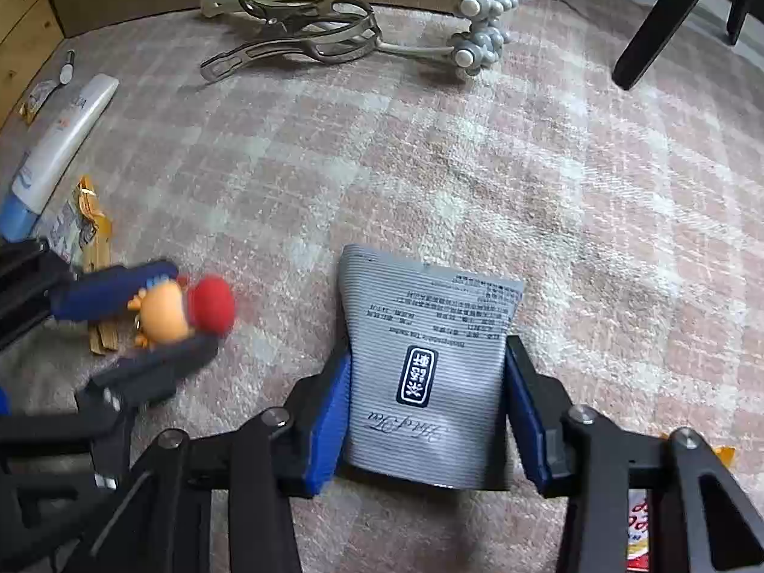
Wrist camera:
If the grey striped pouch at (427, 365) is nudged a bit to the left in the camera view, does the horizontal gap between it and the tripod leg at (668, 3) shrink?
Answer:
no
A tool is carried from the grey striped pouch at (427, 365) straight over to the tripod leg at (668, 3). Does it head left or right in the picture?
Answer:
right
